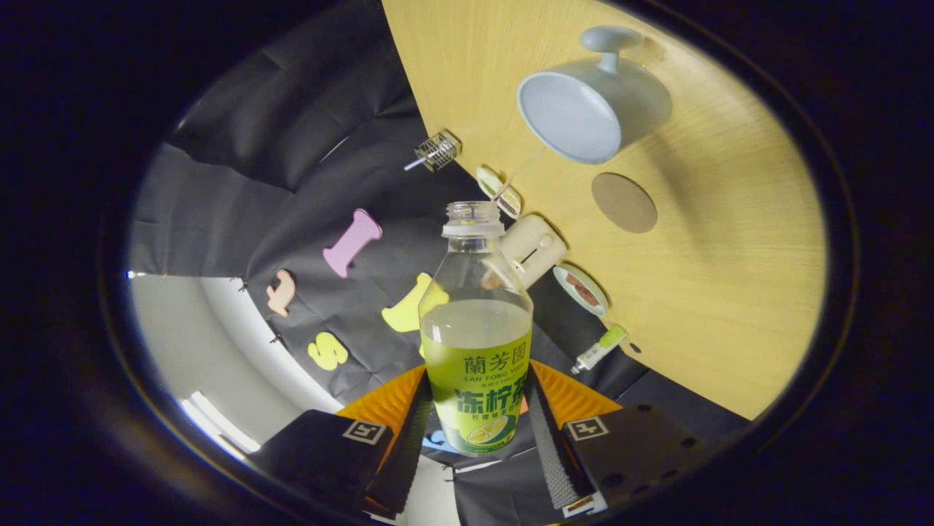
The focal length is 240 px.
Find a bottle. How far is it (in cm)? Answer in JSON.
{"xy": [475, 307], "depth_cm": 10.5}
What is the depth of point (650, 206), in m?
0.231
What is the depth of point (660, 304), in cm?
37.7
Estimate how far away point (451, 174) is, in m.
0.766
